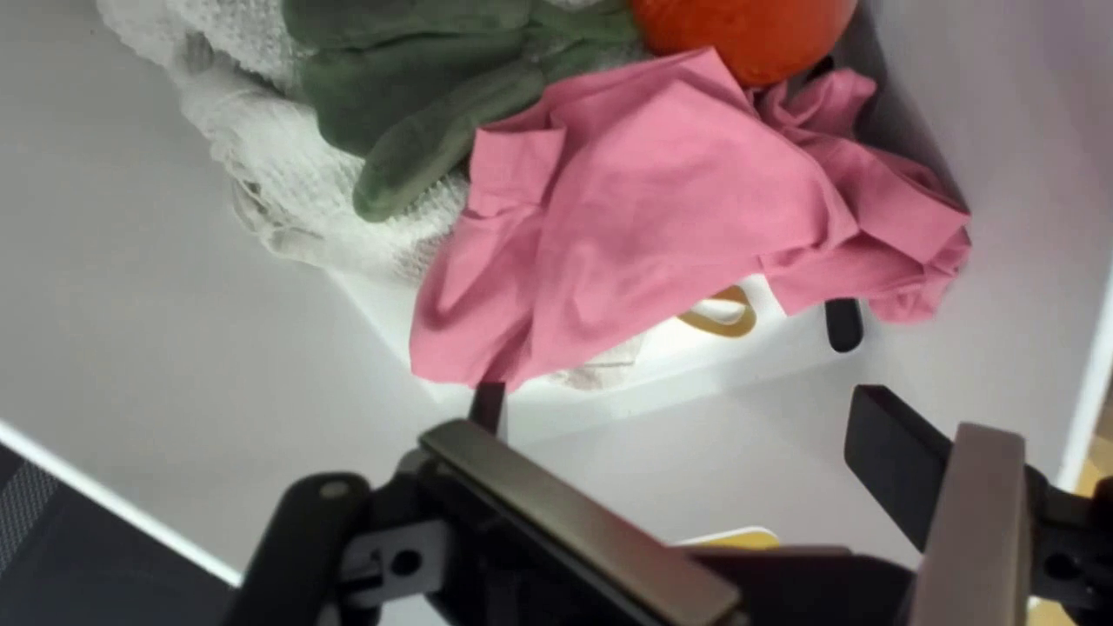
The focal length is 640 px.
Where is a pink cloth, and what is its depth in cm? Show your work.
Location: (643, 216)
Edge pixels: (440, 249), (923, 166)
Apparent span = sqrt((923 - 440)^2 + (249 - 166)^2) = 490 px
Actual span ≈ 17.8 cm
Distance from the camera = focal length * actual span / apparent span = 640 * 17.8 / 490 = 23.2 cm
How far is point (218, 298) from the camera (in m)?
0.267
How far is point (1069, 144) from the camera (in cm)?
16.1
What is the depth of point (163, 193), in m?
0.251
